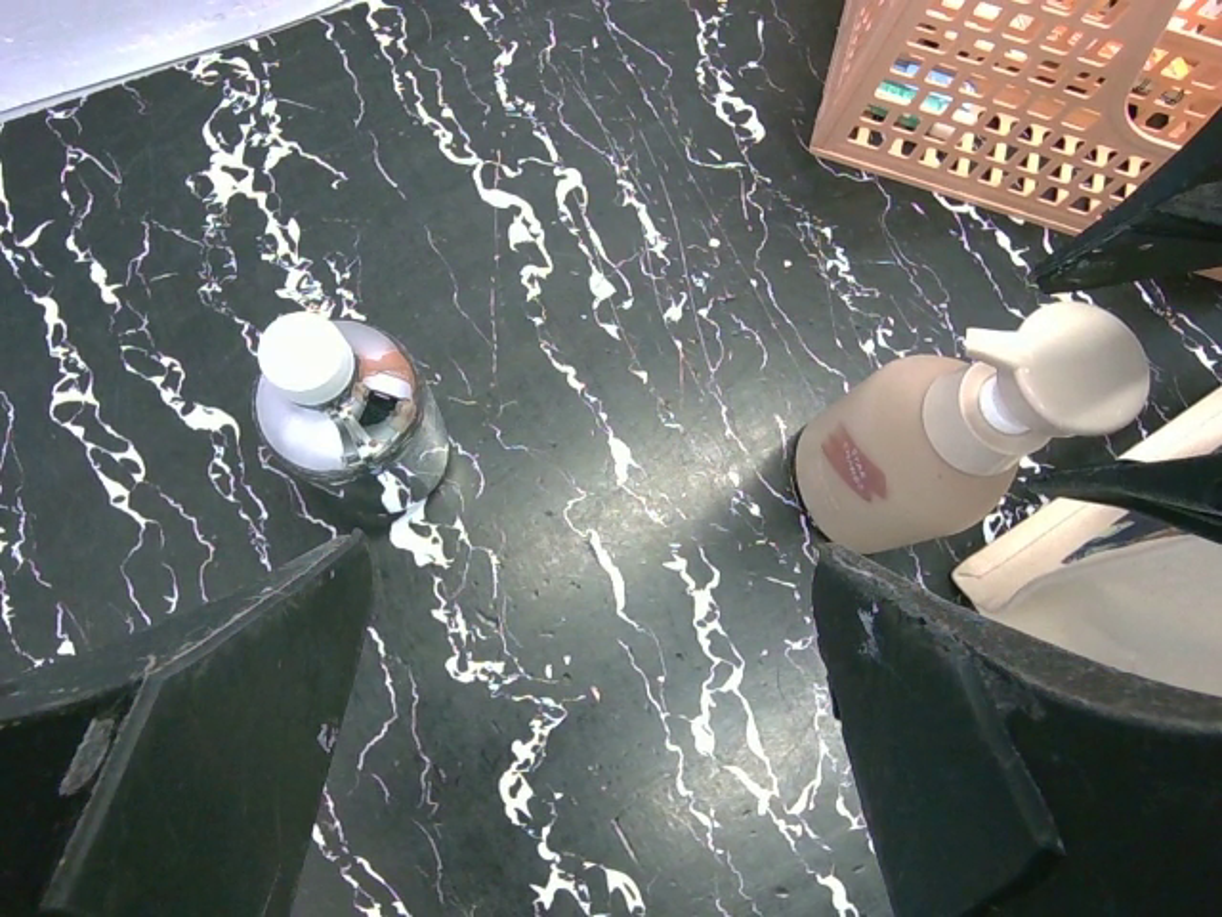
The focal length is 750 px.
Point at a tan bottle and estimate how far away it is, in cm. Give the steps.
Pixel: (909, 459)
Edges: (926, 356), (1009, 482)
Size in pixels = sqrt((1009 - 926)**2 + (482 - 356)**2) = 151 px
Real size ~ 6.2 cm
Distance from the camera = focal length * real size / size in pixels = 750 * 6.2 / 151 = 30.8 cm
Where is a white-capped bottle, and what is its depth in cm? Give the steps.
Pixel: (346, 409)
Edges: (303, 479), (395, 341)
Size in pixels = sqrt((395 - 303)**2 + (479 - 341)**2) = 166 px
Real size ~ 7.2 cm
Distance from the camera = focal length * real size / size in pixels = 750 * 7.2 / 166 = 32.5 cm
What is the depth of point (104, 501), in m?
0.414
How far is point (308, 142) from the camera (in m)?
0.473
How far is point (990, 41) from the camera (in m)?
0.387
